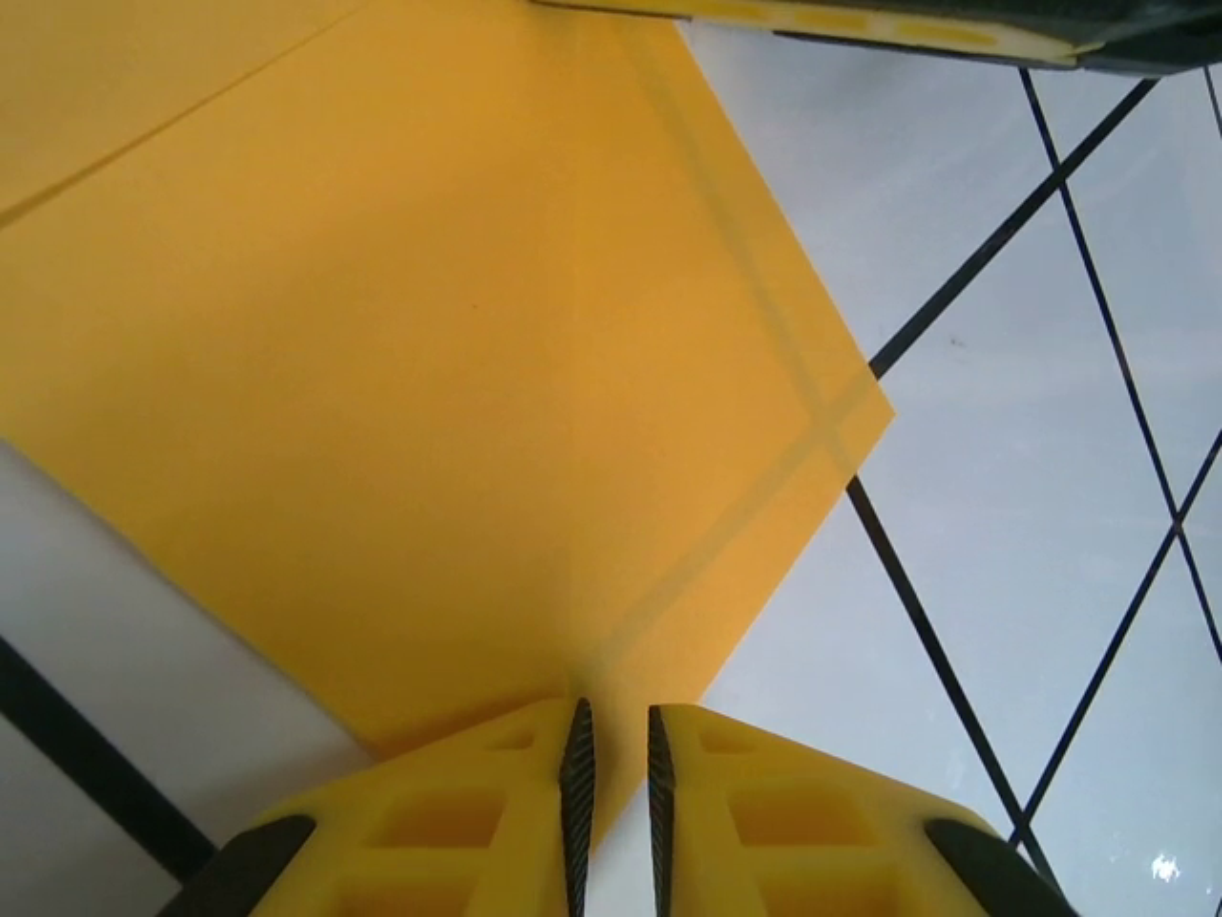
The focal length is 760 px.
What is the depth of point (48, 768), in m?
0.07
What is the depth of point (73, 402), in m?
0.07
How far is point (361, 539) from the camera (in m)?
0.08
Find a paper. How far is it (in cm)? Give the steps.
Position in the image: (447, 354)
Edge pixels: (195, 113), (768, 593)
Size in pixels = √((768 - 195)² + (593 - 113)²) = 747 px
Real size ≈ 9.5 cm
Distance = focal length × real size / size in pixels = 760 × 9.5 / 747 = 9.7 cm
